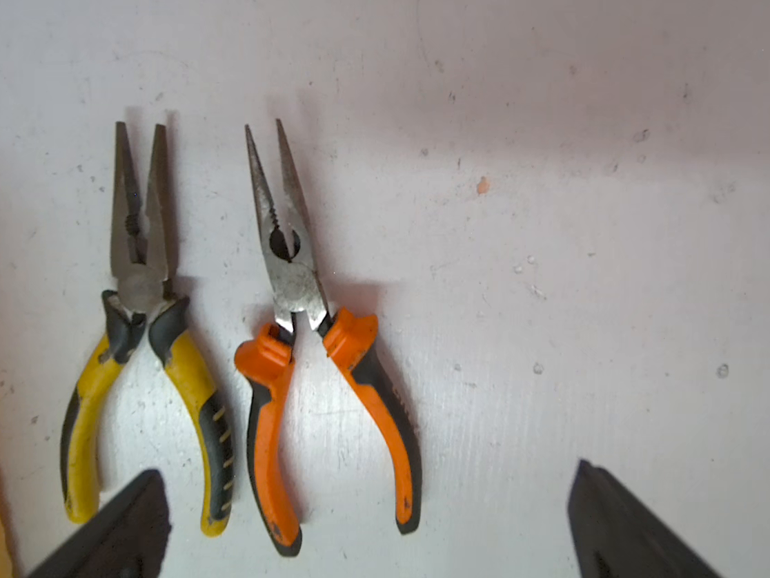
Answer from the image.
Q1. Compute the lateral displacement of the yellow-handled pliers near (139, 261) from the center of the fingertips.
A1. 9.8cm to the left.

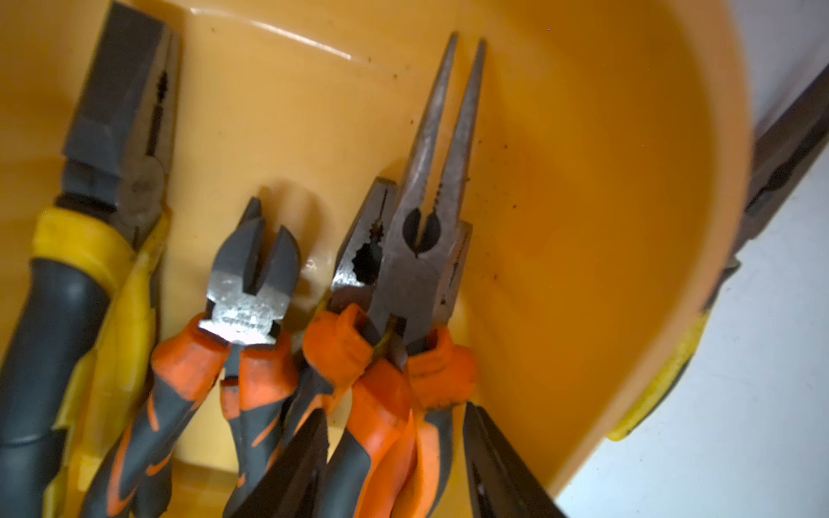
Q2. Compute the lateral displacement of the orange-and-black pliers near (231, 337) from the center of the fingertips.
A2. 6.0cm to the left.

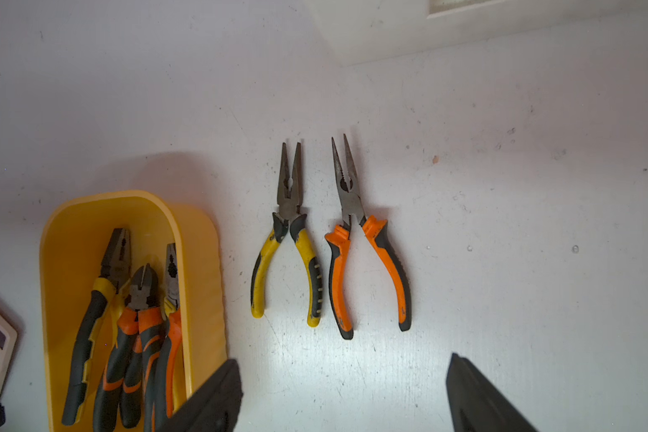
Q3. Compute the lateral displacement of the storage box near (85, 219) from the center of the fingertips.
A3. 27.6cm to the left.

